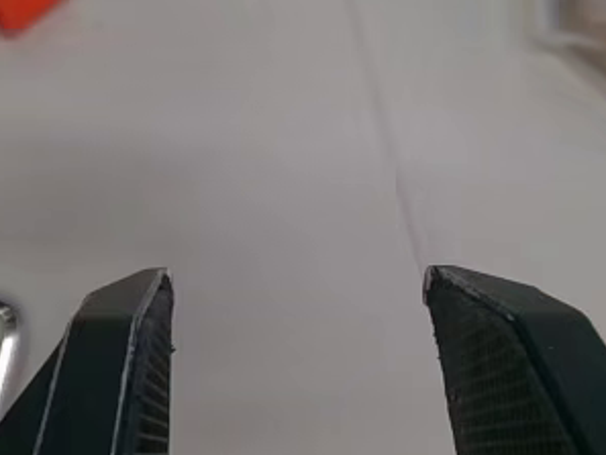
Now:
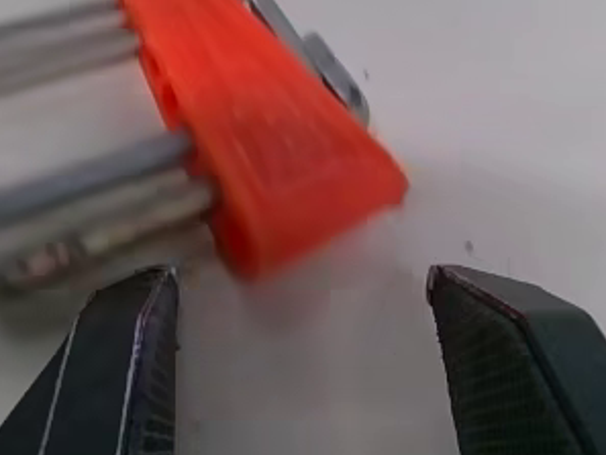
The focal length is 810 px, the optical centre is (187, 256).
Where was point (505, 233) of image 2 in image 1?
[90, 8]
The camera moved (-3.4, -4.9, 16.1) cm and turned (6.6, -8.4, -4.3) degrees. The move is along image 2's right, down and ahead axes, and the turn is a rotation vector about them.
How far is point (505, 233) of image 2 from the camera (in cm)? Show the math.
Same point in image 1: (90, 8)
Lens distortion: small
Without the rotation = (90, 8) rotated by (-6.6, 8.4, 4.3) degrees = (225, 106)
Shift in x = 225 - 505 = -280 px
Pixels from centre = 225 - 187 = 38 px
Depth = (focal length * move right - pixels from centre * move ahead) / shift = (810 * (-3.4) - 38 * 16.1) / (-280) = (-2754 - 611.8) / (-280) = -3365.8 / (-280) = 12.0 cm
